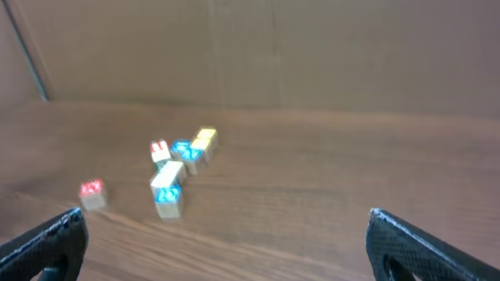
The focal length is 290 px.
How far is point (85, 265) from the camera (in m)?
0.348
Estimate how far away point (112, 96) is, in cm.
86.3
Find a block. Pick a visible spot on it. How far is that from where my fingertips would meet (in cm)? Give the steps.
Where the fingertips would meet: pixel (224, 225), depth ≈ 9.5 cm
Block: pixel (93, 190), depth ≈ 43.0 cm
Ahead = object depth - fingertip depth = 43.0 - 9.5 = 33.5 cm
Right of the fingertips ≈ -19.5 cm
Down from the fingertips ≈ 7.1 cm
Total distance = √(ahead² + right² + down²) = √(33.5² + (-19.5)² + 7.1²) = 39.4 cm
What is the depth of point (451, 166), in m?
0.416
